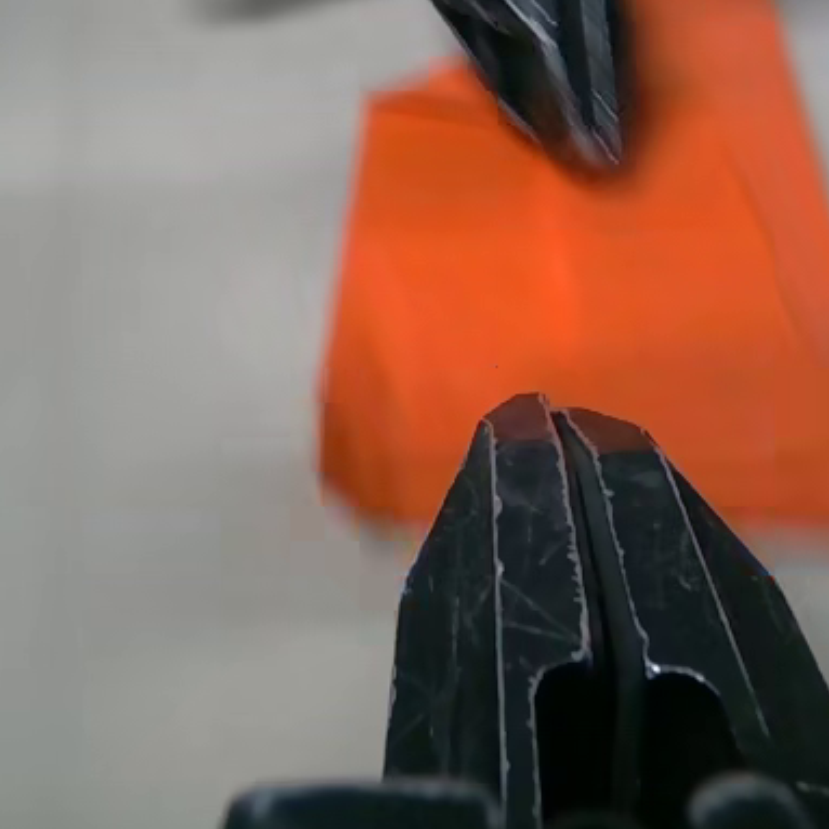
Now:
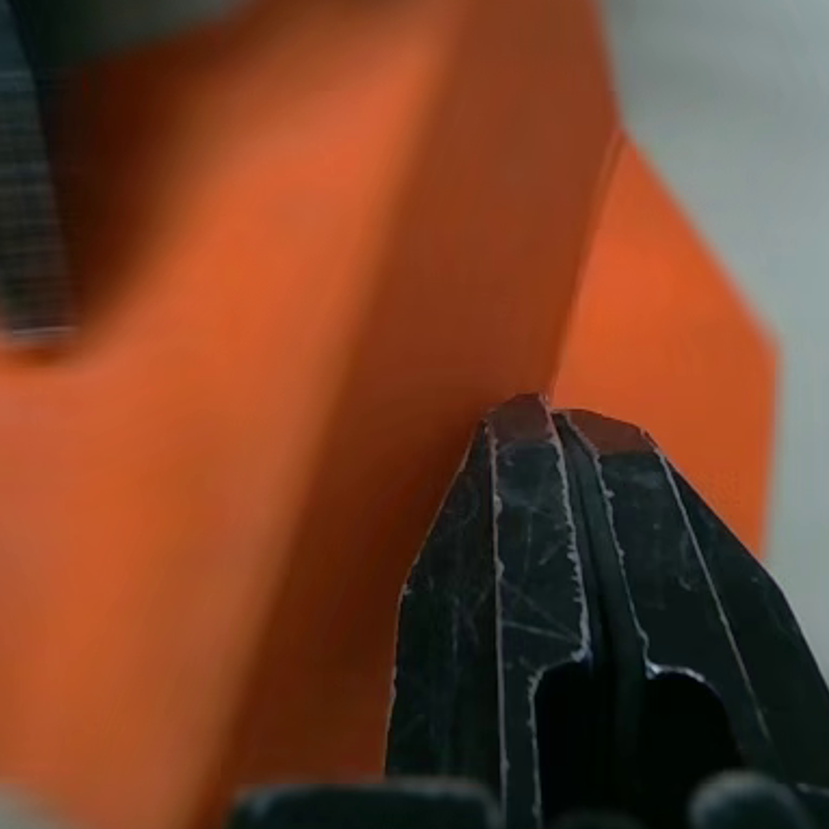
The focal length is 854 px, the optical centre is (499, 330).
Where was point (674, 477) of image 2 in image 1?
on the gripper
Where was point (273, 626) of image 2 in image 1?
out of view
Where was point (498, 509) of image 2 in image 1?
on the gripper
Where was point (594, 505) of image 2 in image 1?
on the gripper
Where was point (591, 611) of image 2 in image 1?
on the gripper
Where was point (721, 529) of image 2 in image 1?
on the gripper
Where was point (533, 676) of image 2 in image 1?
on the gripper
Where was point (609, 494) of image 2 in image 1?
on the gripper
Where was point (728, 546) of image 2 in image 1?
on the gripper
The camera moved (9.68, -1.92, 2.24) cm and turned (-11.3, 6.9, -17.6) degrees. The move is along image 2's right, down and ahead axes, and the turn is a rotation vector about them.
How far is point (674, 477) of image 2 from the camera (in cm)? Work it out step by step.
In image 1: it moves with the camera, so can't triangulate
Estimated depth: about 7.5 cm
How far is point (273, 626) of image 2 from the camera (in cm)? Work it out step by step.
In image 1: out of view, so can't triangulate
Estimated depth: about 7.4 cm
